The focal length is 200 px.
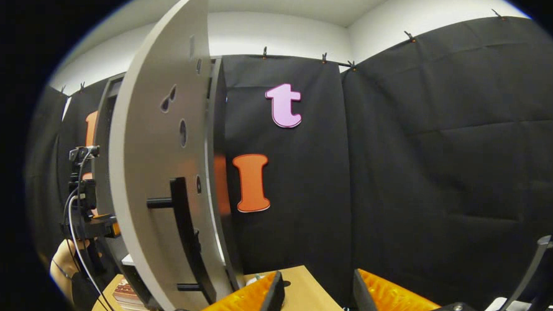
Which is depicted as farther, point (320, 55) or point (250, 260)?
point (320, 55)

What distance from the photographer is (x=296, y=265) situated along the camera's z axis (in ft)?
3.332

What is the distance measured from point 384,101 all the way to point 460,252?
3.067 feet

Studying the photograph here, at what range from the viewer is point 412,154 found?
0.742 m

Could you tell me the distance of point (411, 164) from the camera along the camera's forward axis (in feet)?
2.448

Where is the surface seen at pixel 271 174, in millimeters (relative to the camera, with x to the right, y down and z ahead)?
(-27, 115, 1083)

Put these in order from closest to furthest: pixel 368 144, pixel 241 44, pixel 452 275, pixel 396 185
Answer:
pixel 452 275 < pixel 396 185 < pixel 368 144 < pixel 241 44

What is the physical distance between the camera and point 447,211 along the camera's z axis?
515 millimetres

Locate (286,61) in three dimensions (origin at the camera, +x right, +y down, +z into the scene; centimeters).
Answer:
(3.6, -72.4, 120.7)

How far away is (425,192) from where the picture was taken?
0.640 meters

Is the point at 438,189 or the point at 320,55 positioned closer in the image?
the point at 438,189

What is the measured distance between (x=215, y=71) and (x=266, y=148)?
0.626m

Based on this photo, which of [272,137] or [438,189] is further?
[272,137]

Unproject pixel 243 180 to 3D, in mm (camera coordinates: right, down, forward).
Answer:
(-175, 148, 1031)

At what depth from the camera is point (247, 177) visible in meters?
1.039

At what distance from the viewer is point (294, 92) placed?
1182mm

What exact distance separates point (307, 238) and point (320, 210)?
207 mm

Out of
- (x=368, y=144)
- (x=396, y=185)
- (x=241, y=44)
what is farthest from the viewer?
(x=241, y=44)

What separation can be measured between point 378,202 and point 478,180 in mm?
577

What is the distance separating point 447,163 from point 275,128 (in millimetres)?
890

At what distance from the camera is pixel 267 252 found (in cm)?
100.6

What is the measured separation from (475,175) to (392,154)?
0.466 m

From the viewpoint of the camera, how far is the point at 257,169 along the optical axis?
105.9 centimetres
